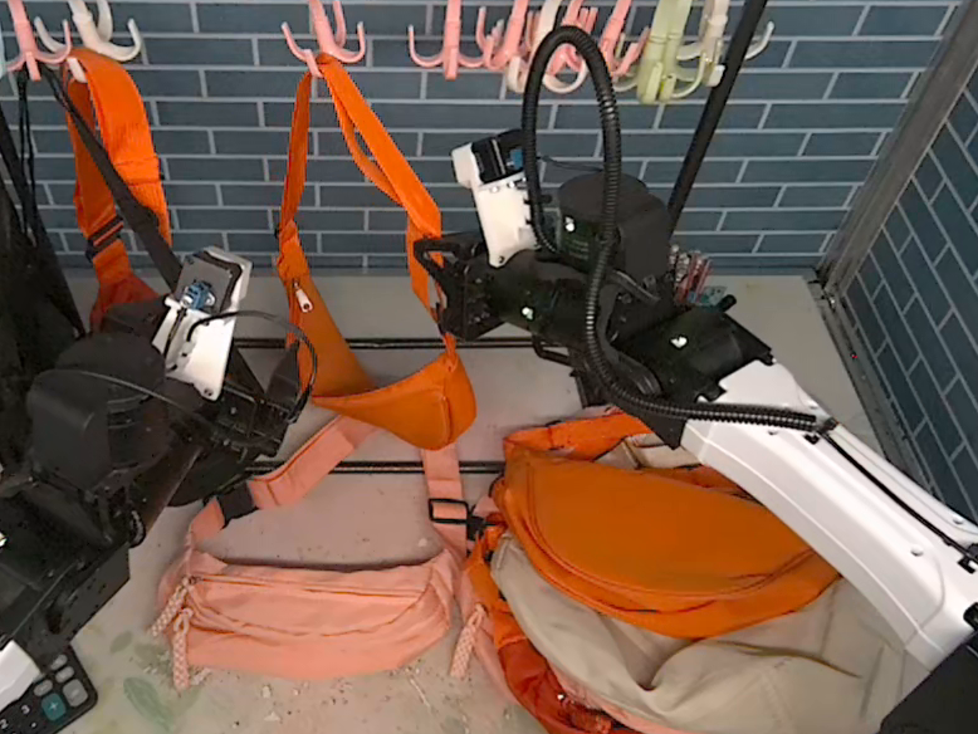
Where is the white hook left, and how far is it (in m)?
(84, 32), 0.726 m
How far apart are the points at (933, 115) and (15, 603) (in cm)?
108.6
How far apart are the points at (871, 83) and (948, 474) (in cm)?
45.3
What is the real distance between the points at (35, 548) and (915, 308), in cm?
105.6
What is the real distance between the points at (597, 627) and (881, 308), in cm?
69.5
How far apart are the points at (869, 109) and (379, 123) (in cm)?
68.7
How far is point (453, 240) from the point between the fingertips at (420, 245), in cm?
5.9
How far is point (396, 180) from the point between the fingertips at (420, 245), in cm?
6.2
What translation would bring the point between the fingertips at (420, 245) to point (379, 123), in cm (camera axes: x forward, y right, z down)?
-3.5, -3.5, -9.2
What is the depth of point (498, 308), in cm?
68.3
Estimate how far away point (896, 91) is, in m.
1.068
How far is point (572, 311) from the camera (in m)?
0.633
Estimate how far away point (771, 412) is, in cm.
53.3
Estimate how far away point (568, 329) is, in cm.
63.7
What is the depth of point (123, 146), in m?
0.758
